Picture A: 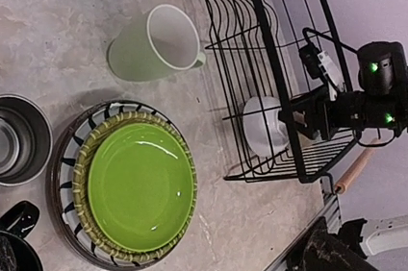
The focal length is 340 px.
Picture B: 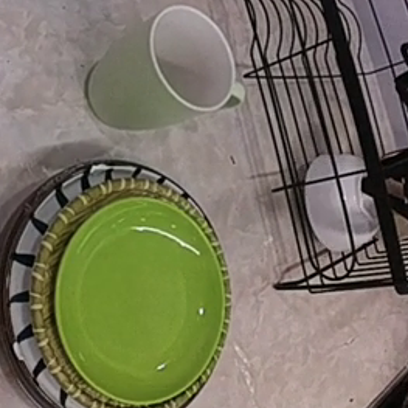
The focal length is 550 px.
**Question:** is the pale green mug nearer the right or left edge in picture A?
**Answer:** left

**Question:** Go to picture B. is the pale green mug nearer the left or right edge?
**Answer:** left

